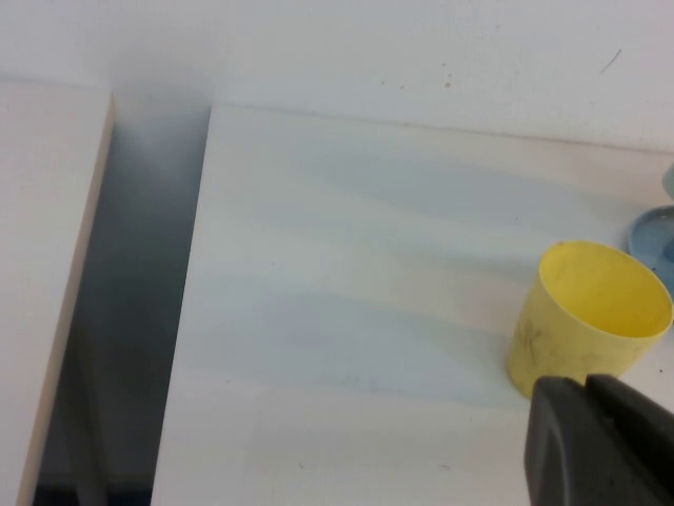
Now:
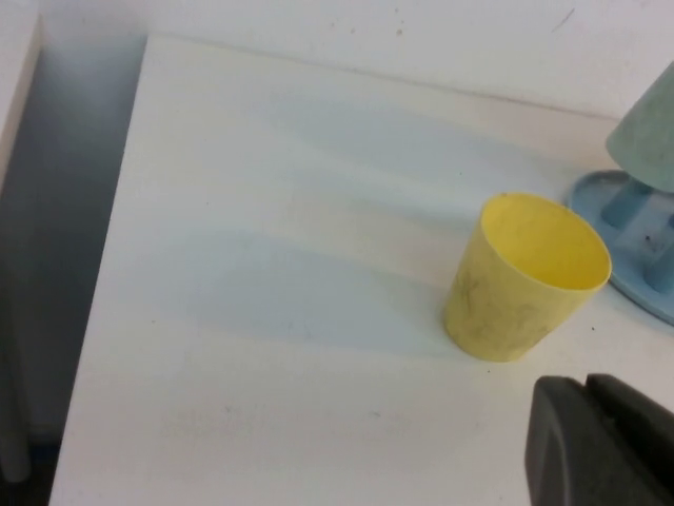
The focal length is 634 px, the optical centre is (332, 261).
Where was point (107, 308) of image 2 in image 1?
[186, 368]
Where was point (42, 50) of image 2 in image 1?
[115, 124]
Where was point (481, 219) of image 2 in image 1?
[539, 270]
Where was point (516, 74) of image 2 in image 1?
[566, 116]
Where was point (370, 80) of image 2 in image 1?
[421, 132]
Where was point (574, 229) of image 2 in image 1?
[634, 274]
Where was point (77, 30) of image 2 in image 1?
[147, 105]
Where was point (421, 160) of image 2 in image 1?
[476, 208]
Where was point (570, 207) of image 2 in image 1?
[630, 248]
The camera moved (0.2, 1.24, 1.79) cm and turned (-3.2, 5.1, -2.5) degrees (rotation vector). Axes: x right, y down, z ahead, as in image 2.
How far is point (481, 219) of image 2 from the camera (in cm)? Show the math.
In image 1: (539, 270)
Lens distortion: small
Corrected for the turn = (539, 270) rotated by (3.2, -5.1, 2.5) degrees = (478, 242)
Parallax in y = 242 - 219 = 23 px
Pixels from centre = 242 - 261 = -19 px
Depth = (focal length * move down - pixels from centre * move ahead) / parallax = (634 * 1.24 - (-19) * 1.79) / 23 = (786.16 - (-34.01)) / 23 = 820.17 / 23 = 35.7 cm
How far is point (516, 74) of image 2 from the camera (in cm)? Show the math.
In image 1: (566, 116)
Lens distortion: small
Corrected for the turn = (566, 116) rotated by (3.2, -5.1, 2.5) degrees = (513, 92)
Parallax in y = 92 - 74 = 18 px
Pixels from centre = 92 - 261 = -169 px
Depth = (focal length * move down - pixels from centre * move ahead) / parallax = (634 * 1.24 - (-169) * 1.79) / 18 = (786.16 - (-302.51)) / 18 = 1088.67 / 18 = 60.5 cm
